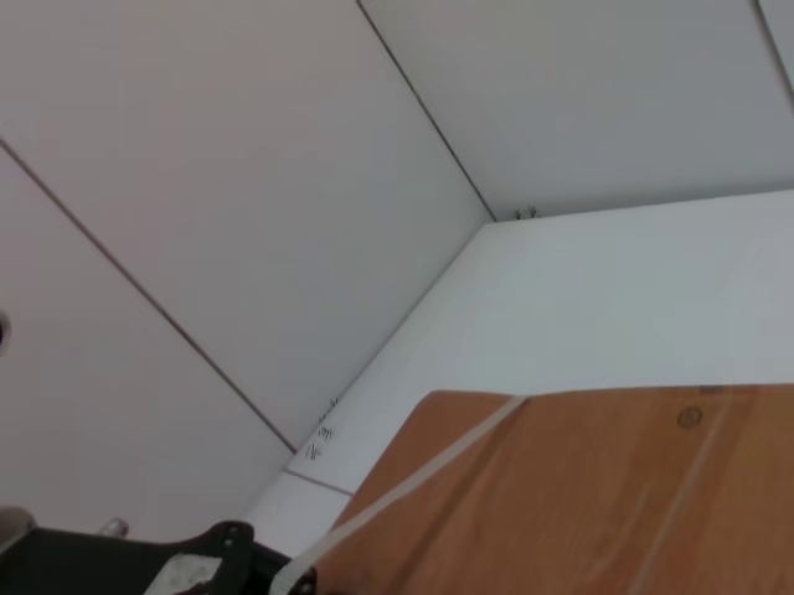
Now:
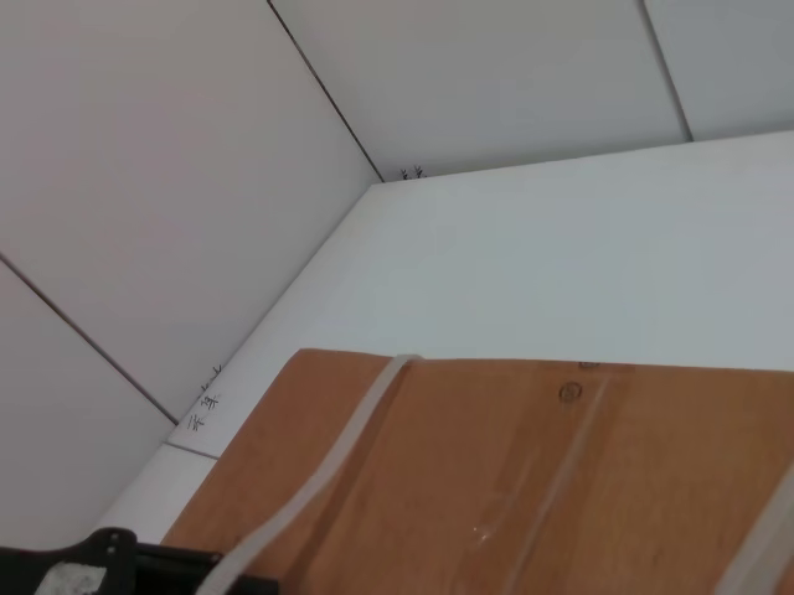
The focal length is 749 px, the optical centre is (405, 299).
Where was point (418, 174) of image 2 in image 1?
[532, 214]
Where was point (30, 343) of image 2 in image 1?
[168, 372]
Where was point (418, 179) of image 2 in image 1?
[532, 219]
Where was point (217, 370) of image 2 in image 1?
[333, 402]
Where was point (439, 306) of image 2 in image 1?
[555, 347]
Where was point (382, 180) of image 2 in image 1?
[495, 220]
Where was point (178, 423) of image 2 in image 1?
[296, 452]
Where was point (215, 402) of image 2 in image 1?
[331, 433]
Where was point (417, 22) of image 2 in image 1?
[536, 69]
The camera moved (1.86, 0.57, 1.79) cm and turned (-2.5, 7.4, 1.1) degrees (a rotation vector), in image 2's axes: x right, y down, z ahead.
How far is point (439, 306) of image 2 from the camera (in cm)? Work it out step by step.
Match in image 1: (555, 347)
Lens distortion: small
Corrected for the turn = (555, 347) rotated by (2.5, -7.4, -1.1) degrees = (457, 312)
Shift in x = 457 - 439 = 18 px
Pixels from centre = 457 - 405 = 52 px
Depth = (focal length * move right - pixels from centre * move ahead) / shift = (749 * 1.86 - 52 * 1.79) / 18 = (1393.14 - 93.08) / 18 = 1300.06 / 18 = 72.2 cm
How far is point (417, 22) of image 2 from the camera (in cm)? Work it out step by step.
Match in image 1: (536, 69)
Lens distortion: small
Corrected for the turn = (536, 69) rotated by (2.5, -7.4, -1.1) degrees = (434, 35)
Shift in x = 434 - 417 = 17 px
Pixels from centre = 434 - 405 = 29 px
Depth = (focal length * move right - pixels from centre * move ahead) / shift = (749 * 1.86 - 29 * 1.79) / 17 = (1393.14 - 51.91) / 17 = 1341.23 / 17 = 78.9 cm
